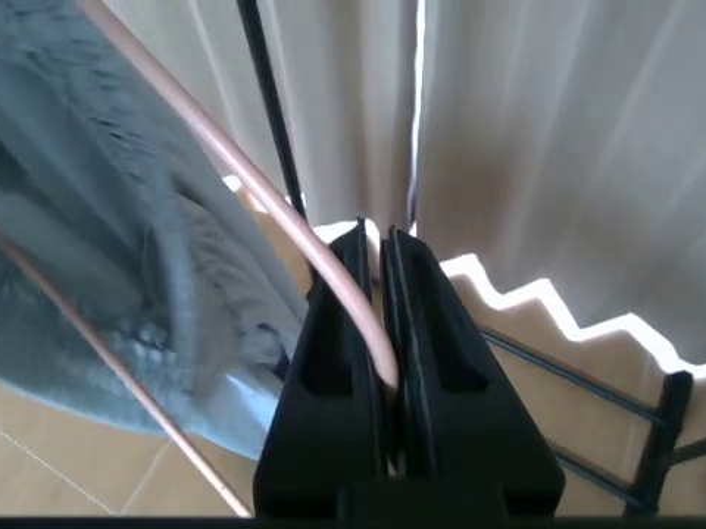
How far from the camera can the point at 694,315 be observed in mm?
831

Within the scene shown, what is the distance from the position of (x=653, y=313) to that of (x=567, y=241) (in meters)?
0.24

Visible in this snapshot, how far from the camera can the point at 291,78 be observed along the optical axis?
0.79m

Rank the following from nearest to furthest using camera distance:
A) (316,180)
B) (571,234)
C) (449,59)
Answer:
(449,59) < (571,234) < (316,180)

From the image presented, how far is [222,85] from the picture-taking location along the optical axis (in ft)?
2.81

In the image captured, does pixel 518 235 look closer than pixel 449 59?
No

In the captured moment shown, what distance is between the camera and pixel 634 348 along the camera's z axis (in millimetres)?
965

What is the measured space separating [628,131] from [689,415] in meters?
0.60

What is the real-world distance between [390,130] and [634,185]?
35.4 cm

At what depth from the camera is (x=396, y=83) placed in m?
0.68

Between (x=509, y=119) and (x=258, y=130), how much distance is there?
1.640ft

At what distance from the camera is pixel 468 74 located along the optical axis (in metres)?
0.64

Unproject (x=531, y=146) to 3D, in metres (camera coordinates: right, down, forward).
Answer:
(0.251, -0.166, 0.675)

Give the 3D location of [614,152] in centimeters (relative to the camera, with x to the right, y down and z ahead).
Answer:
(34.2, -14.7, 63.0)

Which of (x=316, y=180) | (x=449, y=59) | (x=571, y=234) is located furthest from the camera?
(x=316, y=180)

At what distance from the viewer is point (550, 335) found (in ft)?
3.28

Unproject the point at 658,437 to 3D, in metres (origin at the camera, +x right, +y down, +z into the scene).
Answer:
(0.550, 0.311, 0.865)

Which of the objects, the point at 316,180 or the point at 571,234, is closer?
the point at 571,234

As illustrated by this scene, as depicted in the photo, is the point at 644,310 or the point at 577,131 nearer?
the point at 577,131

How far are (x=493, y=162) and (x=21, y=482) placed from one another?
3.601 ft

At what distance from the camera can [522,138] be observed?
669 mm

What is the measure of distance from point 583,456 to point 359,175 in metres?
0.67

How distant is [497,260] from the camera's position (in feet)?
3.08
